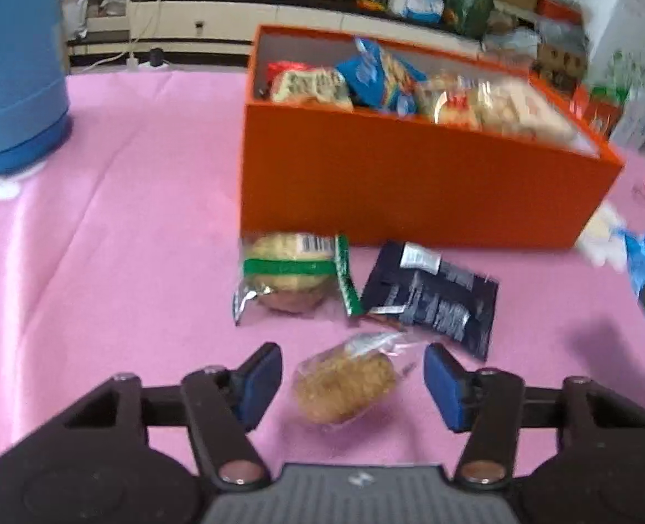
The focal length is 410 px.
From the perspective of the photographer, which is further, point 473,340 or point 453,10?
point 453,10

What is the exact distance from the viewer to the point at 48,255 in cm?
24.1

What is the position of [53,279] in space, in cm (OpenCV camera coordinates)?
(-17.8, 1.3, 22.9)

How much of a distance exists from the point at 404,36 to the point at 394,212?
4.626 feet

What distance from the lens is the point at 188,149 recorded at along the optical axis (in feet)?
1.129

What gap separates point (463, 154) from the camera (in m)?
0.235

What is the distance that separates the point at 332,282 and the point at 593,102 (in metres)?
1.836

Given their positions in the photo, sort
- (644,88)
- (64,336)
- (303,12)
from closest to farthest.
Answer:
(64,336), (303,12), (644,88)

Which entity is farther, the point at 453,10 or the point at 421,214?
the point at 453,10

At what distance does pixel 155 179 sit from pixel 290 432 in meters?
0.224

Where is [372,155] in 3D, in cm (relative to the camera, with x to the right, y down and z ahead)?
(2.8, -6.1, 23.1)

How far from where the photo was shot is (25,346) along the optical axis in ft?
0.635

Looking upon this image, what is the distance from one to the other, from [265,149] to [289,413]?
0.142 m

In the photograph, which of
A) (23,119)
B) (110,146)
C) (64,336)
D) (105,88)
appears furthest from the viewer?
(105,88)

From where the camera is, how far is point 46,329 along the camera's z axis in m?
0.204

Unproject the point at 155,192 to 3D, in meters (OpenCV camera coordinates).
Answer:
(-0.131, -0.053, 0.300)

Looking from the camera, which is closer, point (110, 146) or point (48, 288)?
point (48, 288)

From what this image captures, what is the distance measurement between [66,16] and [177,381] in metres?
1.710

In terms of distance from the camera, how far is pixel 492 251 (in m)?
0.312

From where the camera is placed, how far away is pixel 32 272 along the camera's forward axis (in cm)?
22.8

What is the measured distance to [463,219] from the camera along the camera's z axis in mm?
280

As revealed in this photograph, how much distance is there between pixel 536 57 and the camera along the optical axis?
141.1cm

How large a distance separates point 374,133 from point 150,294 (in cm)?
16.3
